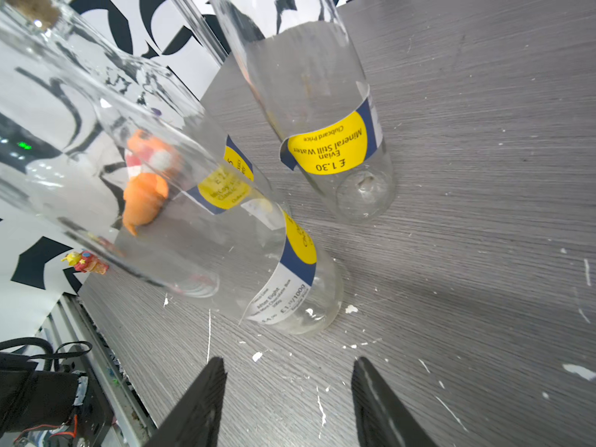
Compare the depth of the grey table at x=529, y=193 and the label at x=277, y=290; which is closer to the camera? label
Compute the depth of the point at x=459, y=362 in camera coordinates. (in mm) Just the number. 167
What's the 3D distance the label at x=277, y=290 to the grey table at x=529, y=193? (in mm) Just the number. 199
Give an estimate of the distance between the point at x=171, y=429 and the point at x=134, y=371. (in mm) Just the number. 356
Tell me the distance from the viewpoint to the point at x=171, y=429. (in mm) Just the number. 60
